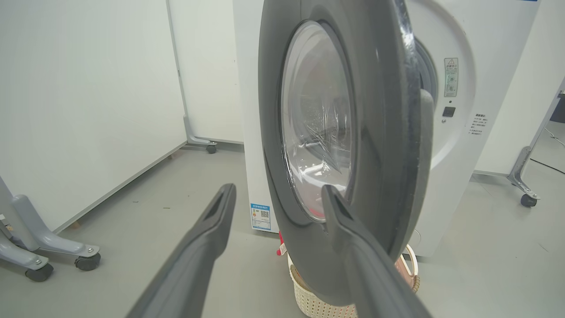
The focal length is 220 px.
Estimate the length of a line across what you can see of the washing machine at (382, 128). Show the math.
Physical size ~ 58.3 cm
Edge pixels: (244, 128), (491, 128)
Apparent size = 491 - 244 = 247 px
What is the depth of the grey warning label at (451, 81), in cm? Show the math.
Physical size ~ 8.0 cm
Edge pixels: (451, 58), (451, 96)
Apparent size = 96 - 58 = 38 px
Distance = focal length * physical size / apparent size = 220 * 8.0 / 38 = 46.3 cm
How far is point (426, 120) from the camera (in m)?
0.119
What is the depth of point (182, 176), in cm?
114.1
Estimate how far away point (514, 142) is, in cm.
98.2
